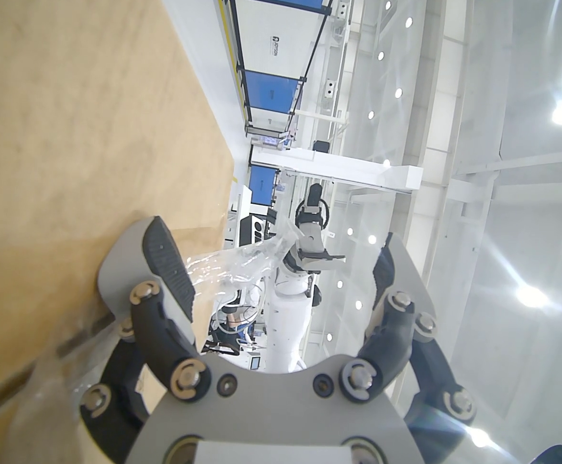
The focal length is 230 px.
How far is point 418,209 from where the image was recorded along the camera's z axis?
4766 millimetres

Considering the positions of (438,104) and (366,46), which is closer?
(438,104)

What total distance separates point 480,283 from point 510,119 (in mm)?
2924

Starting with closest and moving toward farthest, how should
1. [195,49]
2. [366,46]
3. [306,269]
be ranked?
[306,269], [195,49], [366,46]

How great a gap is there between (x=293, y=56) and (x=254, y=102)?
64.61 inches

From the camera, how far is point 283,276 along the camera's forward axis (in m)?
0.455

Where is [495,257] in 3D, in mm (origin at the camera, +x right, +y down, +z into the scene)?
(3691, 452, 3786)

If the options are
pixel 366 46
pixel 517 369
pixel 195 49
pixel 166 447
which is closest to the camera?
pixel 166 447

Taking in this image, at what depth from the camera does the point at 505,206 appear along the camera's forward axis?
3696mm

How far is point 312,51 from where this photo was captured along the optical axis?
2.885 metres

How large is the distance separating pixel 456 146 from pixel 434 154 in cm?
43.0

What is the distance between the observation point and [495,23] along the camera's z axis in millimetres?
3612

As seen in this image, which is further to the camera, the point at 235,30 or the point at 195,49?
the point at 235,30

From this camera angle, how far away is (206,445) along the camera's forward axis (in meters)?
0.046

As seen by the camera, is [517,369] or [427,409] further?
[517,369]

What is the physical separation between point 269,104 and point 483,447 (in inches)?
277.80

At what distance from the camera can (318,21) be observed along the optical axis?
2.378m

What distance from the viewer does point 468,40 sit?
13.773 feet

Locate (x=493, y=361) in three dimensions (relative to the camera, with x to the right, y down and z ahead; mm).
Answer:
(3538, 2184, 3601)

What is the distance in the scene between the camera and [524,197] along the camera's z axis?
11.131 ft

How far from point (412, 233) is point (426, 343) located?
18.042ft

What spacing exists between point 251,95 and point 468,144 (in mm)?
4368

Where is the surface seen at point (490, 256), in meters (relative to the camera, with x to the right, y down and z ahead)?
(3.670, 0.435, 3.876)
